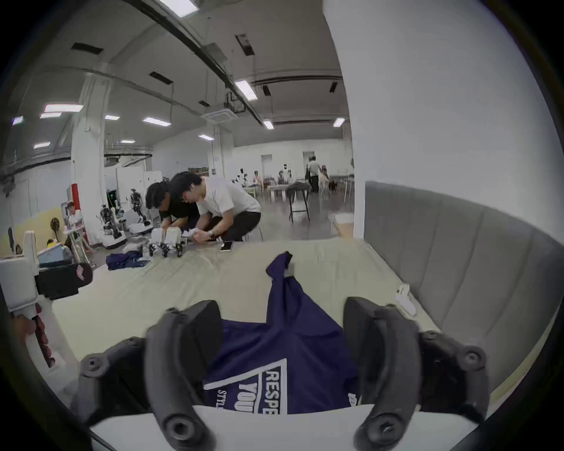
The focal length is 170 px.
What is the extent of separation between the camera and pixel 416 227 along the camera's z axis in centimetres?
48.7

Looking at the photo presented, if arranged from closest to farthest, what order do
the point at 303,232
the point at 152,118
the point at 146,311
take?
the point at 146,311, the point at 303,232, the point at 152,118

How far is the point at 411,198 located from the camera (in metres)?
0.51

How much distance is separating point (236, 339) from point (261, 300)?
0.640ft

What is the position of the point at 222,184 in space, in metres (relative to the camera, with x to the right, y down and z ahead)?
(-0.459, -0.318, 1.204)

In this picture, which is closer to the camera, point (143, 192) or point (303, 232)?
point (303, 232)

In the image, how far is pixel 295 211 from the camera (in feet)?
10.58

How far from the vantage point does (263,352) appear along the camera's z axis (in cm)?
36.3

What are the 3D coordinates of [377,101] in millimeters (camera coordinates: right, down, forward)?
(552, -718, 684)

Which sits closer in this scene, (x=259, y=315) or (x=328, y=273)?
(x=259, y=315)

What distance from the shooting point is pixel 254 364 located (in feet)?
1.07

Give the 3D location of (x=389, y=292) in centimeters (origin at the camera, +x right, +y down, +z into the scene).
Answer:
(41.6, 25.7, 52.9)

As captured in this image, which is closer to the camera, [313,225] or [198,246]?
[198,246]

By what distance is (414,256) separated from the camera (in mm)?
491

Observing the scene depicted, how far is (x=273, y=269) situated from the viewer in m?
0.74

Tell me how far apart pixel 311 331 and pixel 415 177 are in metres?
0.69

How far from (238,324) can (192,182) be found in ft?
3.35

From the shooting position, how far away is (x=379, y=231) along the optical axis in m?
0.81

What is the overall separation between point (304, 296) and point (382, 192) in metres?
0.64

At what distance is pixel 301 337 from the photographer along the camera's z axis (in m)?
0.40

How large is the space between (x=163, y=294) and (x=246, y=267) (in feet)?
1.40

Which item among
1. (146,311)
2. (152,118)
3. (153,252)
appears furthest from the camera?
(152,118)

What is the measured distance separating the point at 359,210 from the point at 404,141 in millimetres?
832
